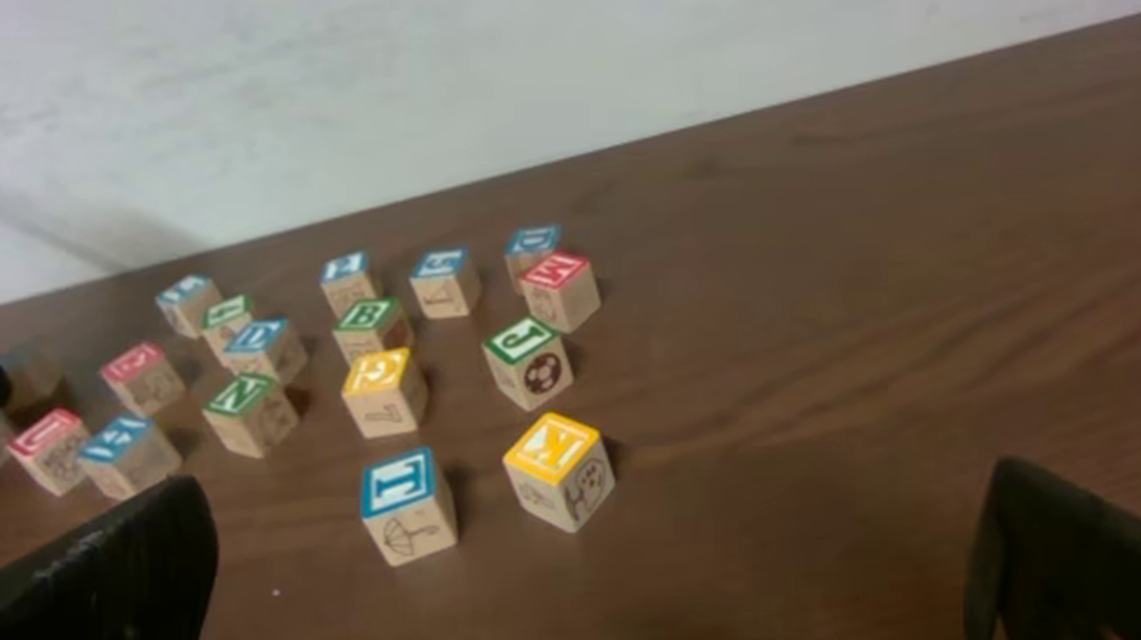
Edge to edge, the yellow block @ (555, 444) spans 3 cm.
